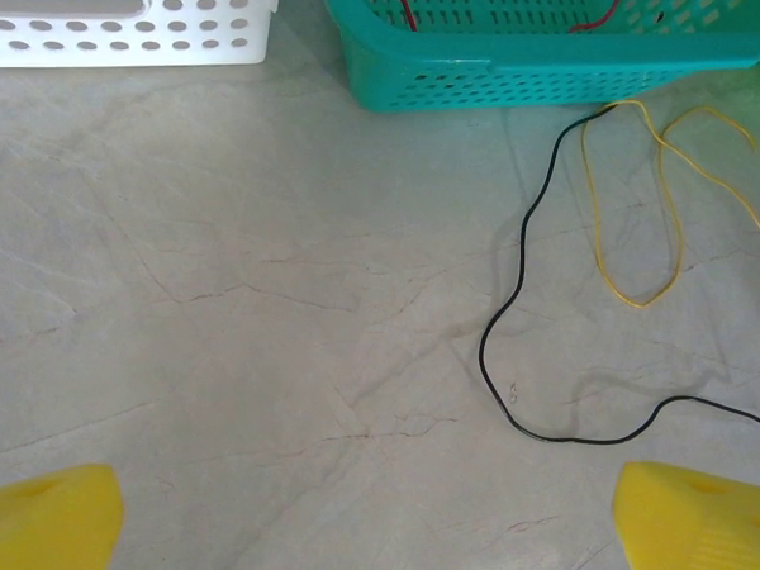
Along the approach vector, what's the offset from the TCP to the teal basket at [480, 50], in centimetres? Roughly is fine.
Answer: 15cm.
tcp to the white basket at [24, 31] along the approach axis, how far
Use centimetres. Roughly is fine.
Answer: 19cm.
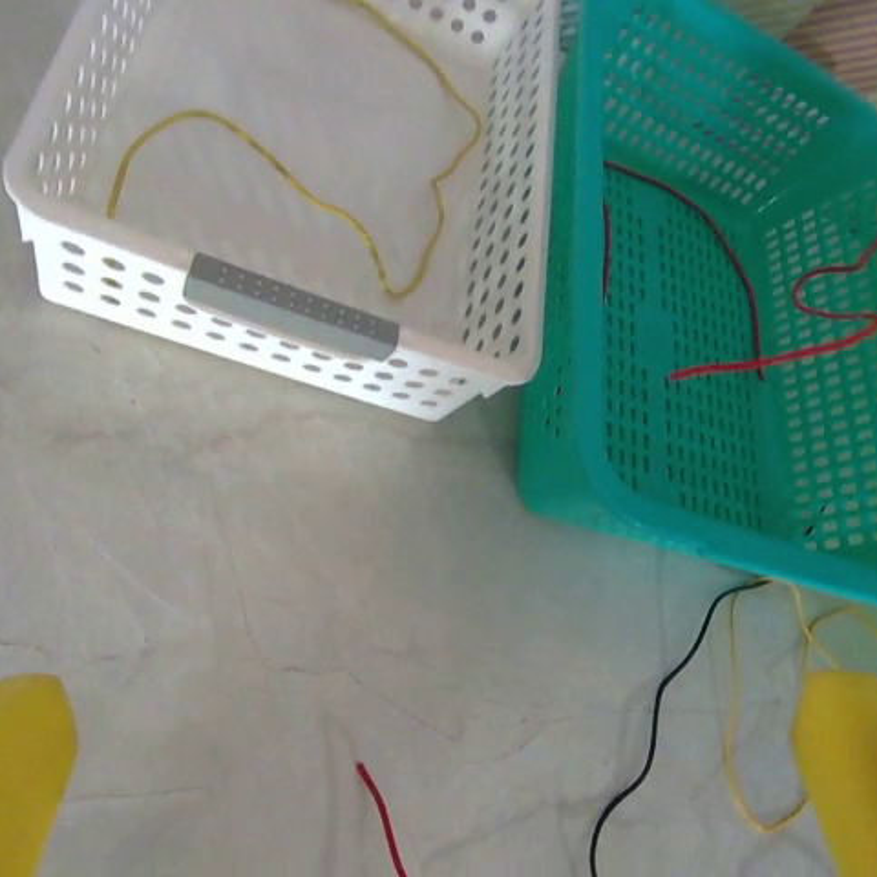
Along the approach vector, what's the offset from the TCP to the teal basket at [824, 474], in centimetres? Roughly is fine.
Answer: 31cm.
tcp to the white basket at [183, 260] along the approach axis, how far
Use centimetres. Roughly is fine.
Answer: 18cm.
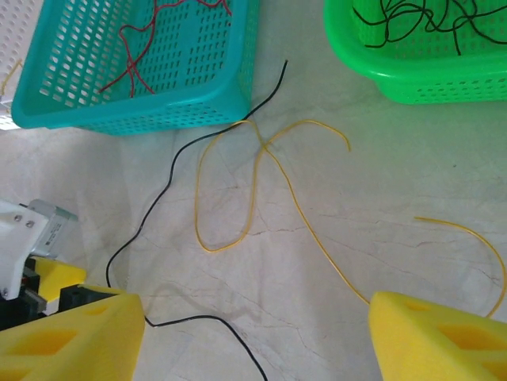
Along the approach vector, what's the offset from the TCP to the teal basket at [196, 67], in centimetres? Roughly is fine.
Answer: 34cm.
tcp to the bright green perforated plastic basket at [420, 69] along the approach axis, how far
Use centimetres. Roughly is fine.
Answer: 13cm.
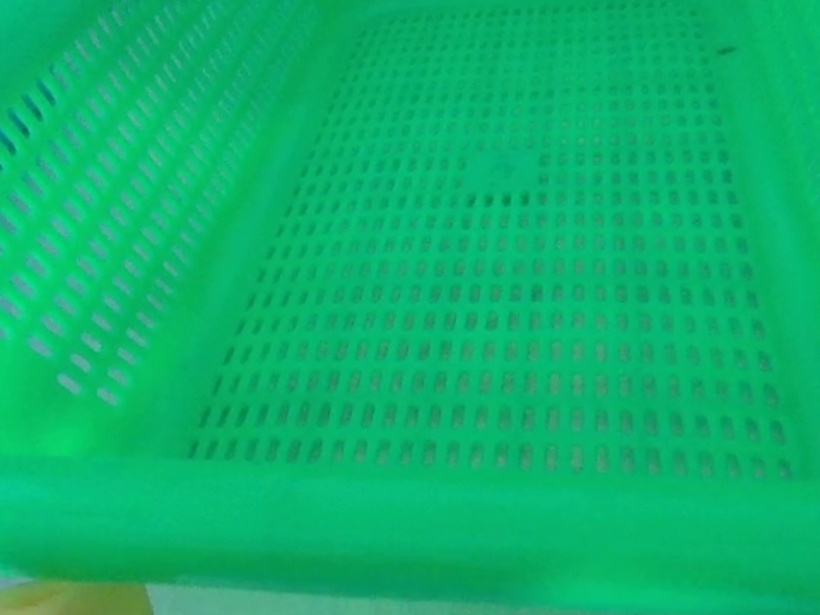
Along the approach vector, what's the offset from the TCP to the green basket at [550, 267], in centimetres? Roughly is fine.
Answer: 14cm.
